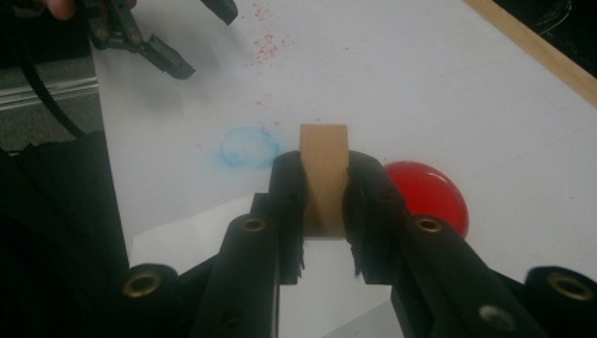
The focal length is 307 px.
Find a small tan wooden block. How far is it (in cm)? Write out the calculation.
Location: (324, 175)
Edge pixels: (324, 124), (324, 237)
Span in the image = 237 - 124 = 113 px
Physical span ≈ 3.6 cm
Depth = focal length · physical span / span in the image = 307 · 3.6 / 113 = 9.8 cm
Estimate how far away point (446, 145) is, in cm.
28.9
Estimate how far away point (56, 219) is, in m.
0.257
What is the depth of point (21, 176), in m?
0.276
